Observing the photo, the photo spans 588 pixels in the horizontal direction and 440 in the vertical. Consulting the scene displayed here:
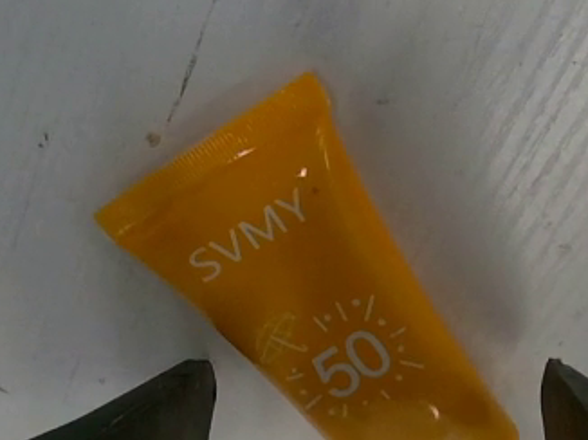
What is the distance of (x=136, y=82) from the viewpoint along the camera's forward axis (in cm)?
12.7

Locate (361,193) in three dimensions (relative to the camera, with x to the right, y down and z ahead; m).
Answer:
(0.012, -0.005, 0.127)

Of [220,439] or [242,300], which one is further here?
[220,439]

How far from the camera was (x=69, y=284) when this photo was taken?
145mm

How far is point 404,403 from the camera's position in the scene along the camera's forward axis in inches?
5.29

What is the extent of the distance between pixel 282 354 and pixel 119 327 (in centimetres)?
3.8

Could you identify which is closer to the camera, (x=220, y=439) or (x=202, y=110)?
(x=202, y=110)

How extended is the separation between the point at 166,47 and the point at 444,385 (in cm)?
7.9

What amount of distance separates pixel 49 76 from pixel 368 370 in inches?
2.95

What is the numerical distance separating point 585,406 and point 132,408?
71 mm

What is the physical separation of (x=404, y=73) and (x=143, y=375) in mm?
84

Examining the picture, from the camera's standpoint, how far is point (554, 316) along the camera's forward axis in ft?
0.483

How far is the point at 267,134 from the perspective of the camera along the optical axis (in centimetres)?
12.2

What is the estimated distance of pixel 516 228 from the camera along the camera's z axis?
138mm

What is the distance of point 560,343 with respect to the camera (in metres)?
0.150

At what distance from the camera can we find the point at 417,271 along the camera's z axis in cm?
14.3

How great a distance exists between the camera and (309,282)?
0.419 feet

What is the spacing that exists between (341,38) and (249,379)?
0.246 feet

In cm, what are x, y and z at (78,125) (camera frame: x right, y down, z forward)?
(-3.6, -1.6, 13.1)

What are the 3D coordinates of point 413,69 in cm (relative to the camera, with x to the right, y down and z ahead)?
(2.1, -2.6, 12.5)

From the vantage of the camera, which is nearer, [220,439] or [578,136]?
[578,136]
